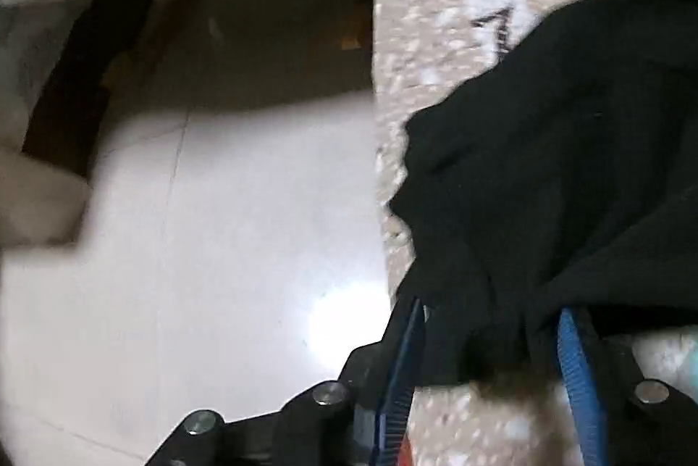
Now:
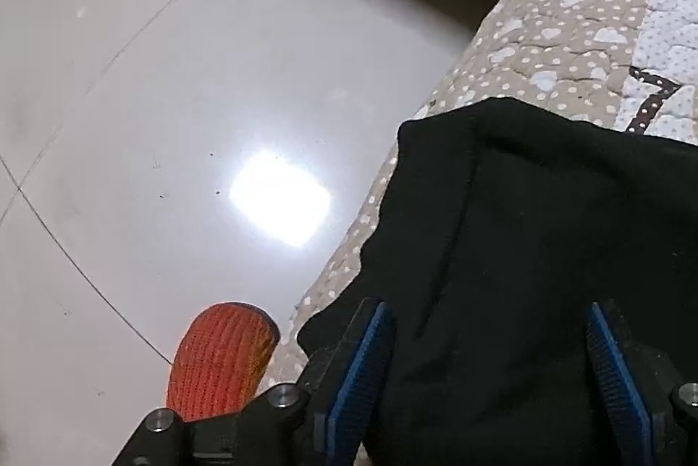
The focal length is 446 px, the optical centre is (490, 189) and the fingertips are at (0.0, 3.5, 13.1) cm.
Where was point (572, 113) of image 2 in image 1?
[457, 82]
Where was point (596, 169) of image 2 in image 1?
[501, 104]
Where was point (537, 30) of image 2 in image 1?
[405, 50]
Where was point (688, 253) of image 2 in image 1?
[605, 107]
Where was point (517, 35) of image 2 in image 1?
[396, 64]
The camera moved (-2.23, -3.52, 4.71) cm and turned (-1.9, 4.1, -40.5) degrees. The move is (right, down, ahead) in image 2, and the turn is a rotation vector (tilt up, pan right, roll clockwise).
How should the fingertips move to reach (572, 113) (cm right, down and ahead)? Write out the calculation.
In image 1: (457, 82)
Lens distortion: small
Without the rotation = (457, 82) rotated by (1.9, -4.1, 40.5) degrees = (510, 61)
Disparity in x = 510 - 572 = -62 px
Pixels from centre = 510 - 490 = 20 px
Depth = (focal length × move right - pixels from centre × move ahead) / disparity = (446 × (-2.23) - 20 × 4.71) / (-62) = (-994.58 - 94.2) / (-62) = -1088.78 / (-62) = 17.6 cm
Right of the camera = (x - centre x) × depth / focal length = (572 - 490) × 17.6 / 446 = 3.2 cm
Down from the camera = (y - centre y) × depth / focal length = (113 - 189) × 17.6 / 446 = -3.0 cm
From the fingertips = (right, down, depth) - fingertips = (3.2, -3.0, 17.6) - (0.0, 3.5, 13.1) = (3.2, -6.5, 4.5) cm
Between the fingers? no
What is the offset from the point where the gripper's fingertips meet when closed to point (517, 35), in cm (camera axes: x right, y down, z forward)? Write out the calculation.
In image 1: (396, 64)
Lens distortion: small
Without the rotation = (396, 64) rotated by (1.9, -4.1, 40.5) degrees = (475, 5)
Disparity in x = 475 - 517 = -42 px
Pixels from centre = 475 - 490 = -15 px
Depth = (focal length × move right - pixels from centre × move ahead) / disparity = (446 × (-2.23) - (-15) × 4.71) / (-42) = (-994.58 - (-70.65)) / (-42) = -923.93 / (-42) = 22.0 cm
Right of the camera ≈ 1.4 cm
Down from the camera ≈ -7.9 cm
From the fingertips = (right, down, depth) - fingertips = (1.4, -7.9, 22.0) - (0.0, 3.5, 13.1) = (1.4, -11.4, 8.9) cm
Between the fingers? no
